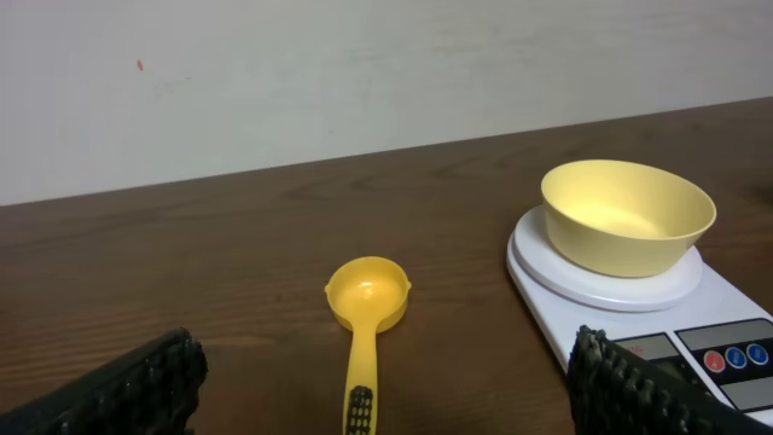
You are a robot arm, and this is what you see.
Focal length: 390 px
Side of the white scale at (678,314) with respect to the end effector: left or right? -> Should be right.
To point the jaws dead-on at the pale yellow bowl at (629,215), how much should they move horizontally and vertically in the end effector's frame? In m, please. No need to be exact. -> To line the gripper up with the pale yellow bowl at (629,215) in its own frame, it should move 0.21 metres to the right and 0.07 metres down.
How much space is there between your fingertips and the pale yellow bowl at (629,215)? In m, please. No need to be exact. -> Roughly 0.32 metres.
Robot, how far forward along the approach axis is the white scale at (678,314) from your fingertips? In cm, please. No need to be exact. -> The white scale at (678,314): 14 centimetres.
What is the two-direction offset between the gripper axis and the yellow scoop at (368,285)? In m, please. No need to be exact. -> Aligning the claw with the yellow scoop at (368,285) in the gripper's frame takes 0.02 metres to the left and 0.13 metres down.
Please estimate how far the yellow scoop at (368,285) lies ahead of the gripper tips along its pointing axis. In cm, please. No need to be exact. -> 20 centimetres ahead.
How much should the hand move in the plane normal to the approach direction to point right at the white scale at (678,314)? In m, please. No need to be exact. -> Aligning the claw with the white scale at (678,314) in the gripper's own frame takes 0.20 metres to the right and 0.11 metres down.
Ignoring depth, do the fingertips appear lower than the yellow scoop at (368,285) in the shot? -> Yes.
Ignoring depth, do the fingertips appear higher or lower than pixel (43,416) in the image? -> In the image, the fingertips appear higher than pixel (43,416).
